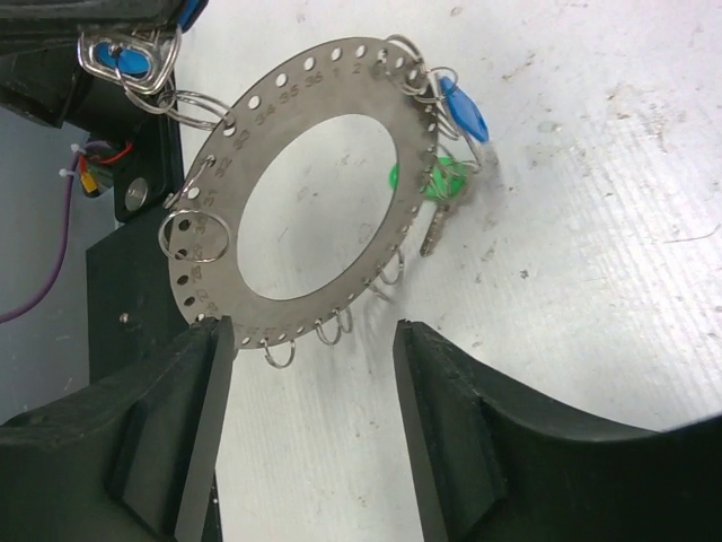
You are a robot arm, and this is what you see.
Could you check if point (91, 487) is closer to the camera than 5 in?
Yes.
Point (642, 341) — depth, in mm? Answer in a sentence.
From the lens, point (642, 341) is about 216 mm away.
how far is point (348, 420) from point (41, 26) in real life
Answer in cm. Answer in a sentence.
The straight-line distance between point (41, 26) and point (348, 420) is 23.0 cm.
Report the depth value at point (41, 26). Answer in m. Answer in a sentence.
The estimated depth of point (41, 26) from the camera is 0.107 m.
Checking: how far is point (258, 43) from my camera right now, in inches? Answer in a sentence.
The estimated depth of point (258, 43) from the camera is 15.1 in.
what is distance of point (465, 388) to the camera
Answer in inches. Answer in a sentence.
Point (465, 388) is at a depth of 3.5 in.
